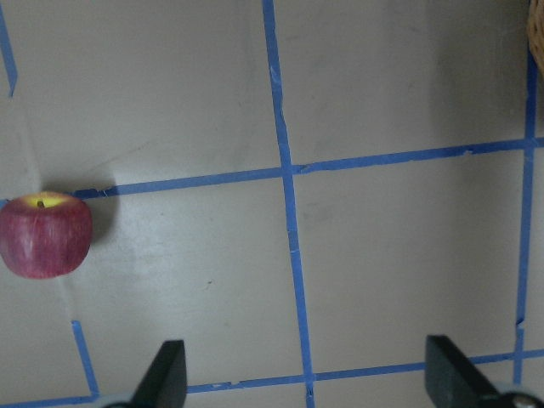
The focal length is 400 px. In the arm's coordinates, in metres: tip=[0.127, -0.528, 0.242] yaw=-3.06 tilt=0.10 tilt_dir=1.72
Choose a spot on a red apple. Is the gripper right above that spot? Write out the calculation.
Red apple: at (46, 227)
Spot straight below the gripper: (285, 214)
Gap right in the picture ≈ -0.204 m
Gap up in the picture ≈ 0.009 m (measured parallel to the ground, though from here the point appears below the landing spot)
Picture right, in the arm's axes = (cos(yaw), sin(yaw)) = (cos(-3.06), sin(-3.06)) = (-0.997, -0.082)
Picture up, in the arm's axes = (-sin(yaw), cos(yaw)) = (0.082, -0.997)
Move = gap right × picture right + gap up × picture up = -0.204 × (-0.997, -0.082) + 0.009 × (0.082, -0.997) = (0.204, 0.008) m
Goal = tip + move = (0.127, -0.528) + (0.204, 0.008) = (0.331, -0.520) m
Distance to move = √(0.204² + 0.008²) = 0.204 m
Lined up (within 0.02 m)? 0.204 ≥ 0.02, so no
